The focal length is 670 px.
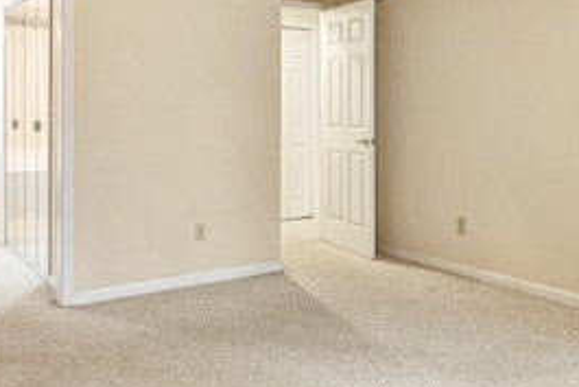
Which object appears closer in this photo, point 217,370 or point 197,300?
point 217,370

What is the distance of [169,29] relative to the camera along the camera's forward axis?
4.30m

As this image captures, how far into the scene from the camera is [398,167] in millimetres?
5276

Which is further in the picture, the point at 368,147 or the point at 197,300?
the point at 368,147

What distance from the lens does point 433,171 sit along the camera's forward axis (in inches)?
195

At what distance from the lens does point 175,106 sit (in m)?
4.40

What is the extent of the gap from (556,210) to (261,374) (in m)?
2.13

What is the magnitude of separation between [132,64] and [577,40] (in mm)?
2728

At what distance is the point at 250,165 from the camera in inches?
186

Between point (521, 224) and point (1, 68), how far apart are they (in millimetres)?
4558

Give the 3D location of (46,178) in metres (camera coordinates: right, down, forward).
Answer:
(-1.57, -0.12, 4.55)

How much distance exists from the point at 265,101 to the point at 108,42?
116cm

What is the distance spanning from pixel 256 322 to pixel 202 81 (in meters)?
1.63

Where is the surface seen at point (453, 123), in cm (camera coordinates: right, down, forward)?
(118, -51, 473)

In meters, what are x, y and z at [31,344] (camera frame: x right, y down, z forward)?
(-1.28, 0.73, 3.59)

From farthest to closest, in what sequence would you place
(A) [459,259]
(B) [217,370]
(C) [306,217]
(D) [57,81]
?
(C) [306,217]
(A) [459,259]
(D) [57,81]
(B) [217,370]

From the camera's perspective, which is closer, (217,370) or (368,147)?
(217,370)

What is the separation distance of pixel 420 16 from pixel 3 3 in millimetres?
3501

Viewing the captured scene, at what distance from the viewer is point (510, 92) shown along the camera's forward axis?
428cm

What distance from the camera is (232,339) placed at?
11.7ft

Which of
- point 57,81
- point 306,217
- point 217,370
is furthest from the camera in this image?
point 306,217

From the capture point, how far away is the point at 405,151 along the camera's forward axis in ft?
17.1

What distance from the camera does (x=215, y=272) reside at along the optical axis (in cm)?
467
